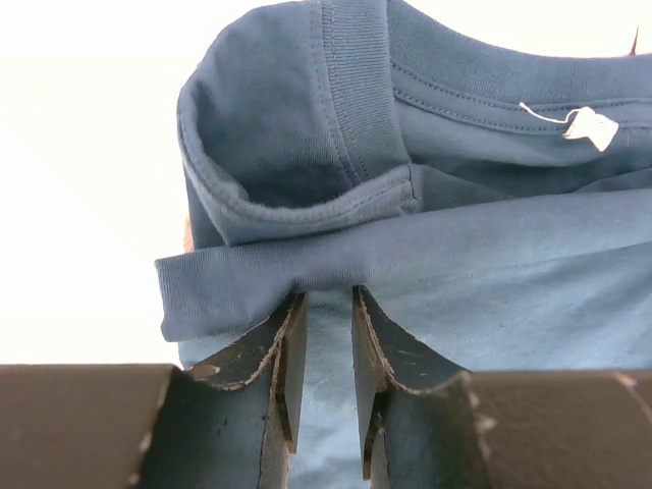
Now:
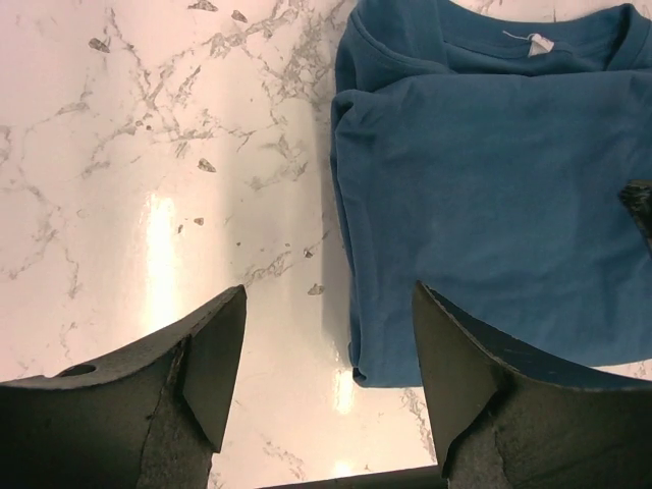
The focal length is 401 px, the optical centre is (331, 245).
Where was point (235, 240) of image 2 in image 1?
hidden
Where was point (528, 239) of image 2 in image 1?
hidden
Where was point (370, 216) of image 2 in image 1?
hidden
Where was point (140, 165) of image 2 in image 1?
out of view
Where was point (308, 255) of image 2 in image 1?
hidden
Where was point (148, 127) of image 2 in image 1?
out of view
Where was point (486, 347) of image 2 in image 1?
on the gripper
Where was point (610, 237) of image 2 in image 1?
hidden
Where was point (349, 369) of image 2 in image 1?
out of view
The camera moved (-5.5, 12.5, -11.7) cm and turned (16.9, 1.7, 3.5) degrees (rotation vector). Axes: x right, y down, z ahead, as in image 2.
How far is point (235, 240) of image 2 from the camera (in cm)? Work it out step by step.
Same point in image 1: hidden, so can't triangulate
Estimated depth: about 24.9 cm
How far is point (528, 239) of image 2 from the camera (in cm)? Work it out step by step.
Same point in image 1: hidden, so can't triangulate
Estimated depth: about 27.2 cm
